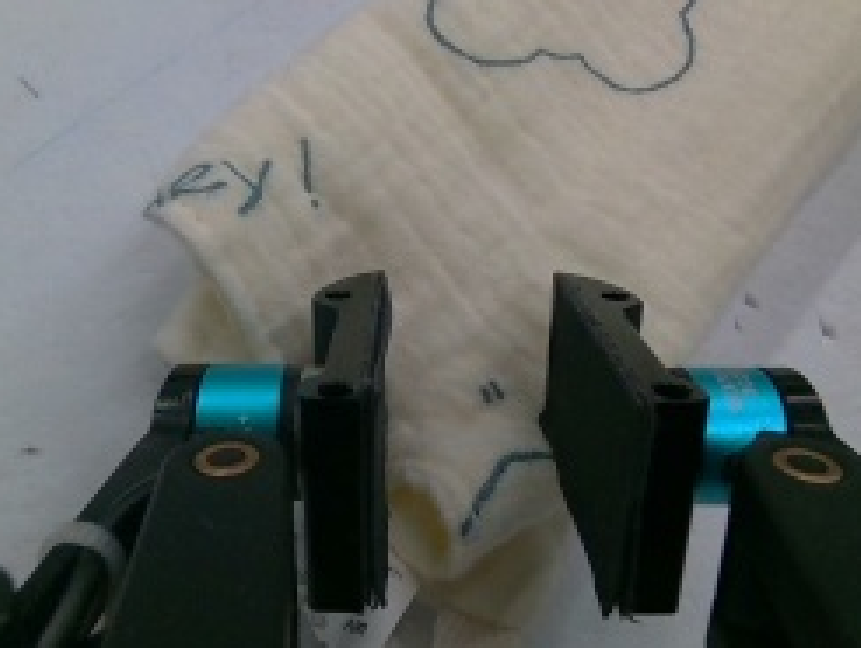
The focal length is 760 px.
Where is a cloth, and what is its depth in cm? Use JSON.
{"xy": [589, 103], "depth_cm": 12.8}
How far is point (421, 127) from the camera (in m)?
0.114
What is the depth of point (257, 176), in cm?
10.2
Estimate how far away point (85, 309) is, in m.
0.119
